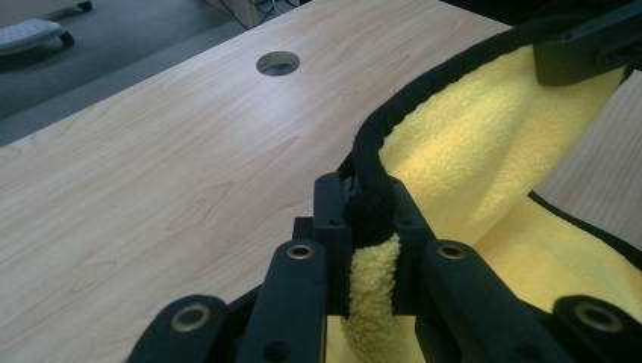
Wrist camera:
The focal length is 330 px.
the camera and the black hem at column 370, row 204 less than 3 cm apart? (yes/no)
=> no
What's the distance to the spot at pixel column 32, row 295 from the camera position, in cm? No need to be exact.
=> approximately 22 cm
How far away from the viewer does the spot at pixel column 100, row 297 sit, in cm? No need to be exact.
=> approximately 22 cm
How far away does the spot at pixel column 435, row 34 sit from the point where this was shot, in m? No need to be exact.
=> approximately 0.40 m
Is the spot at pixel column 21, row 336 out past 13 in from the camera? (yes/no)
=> no
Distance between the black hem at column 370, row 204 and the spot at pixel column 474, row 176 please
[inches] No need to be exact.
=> approximately 3 in
